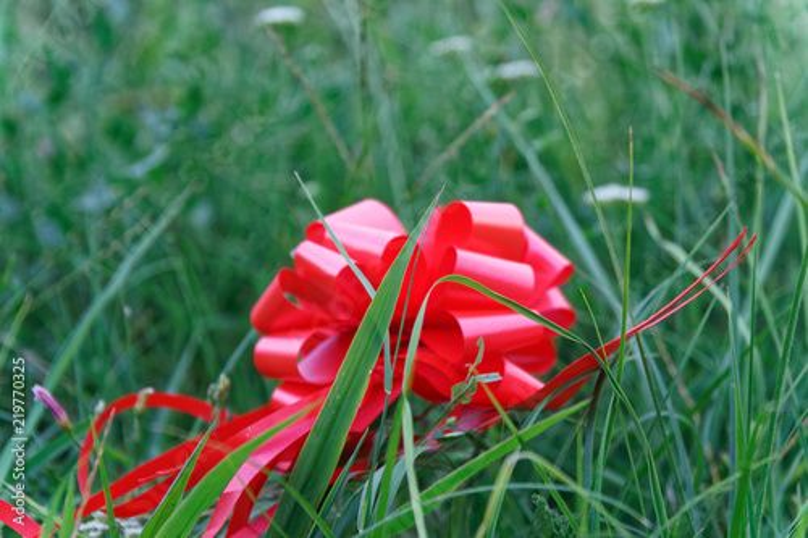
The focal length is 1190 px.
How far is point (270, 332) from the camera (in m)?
0.685
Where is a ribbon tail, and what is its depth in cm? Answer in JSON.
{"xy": [592, 362], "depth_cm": 56.7}
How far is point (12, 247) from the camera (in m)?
0.987
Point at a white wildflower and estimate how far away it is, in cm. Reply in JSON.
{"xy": [618, 194], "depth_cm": 84.4}
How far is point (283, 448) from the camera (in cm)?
57.8
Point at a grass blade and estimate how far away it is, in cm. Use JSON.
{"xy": [175, 490], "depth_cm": 53.1}
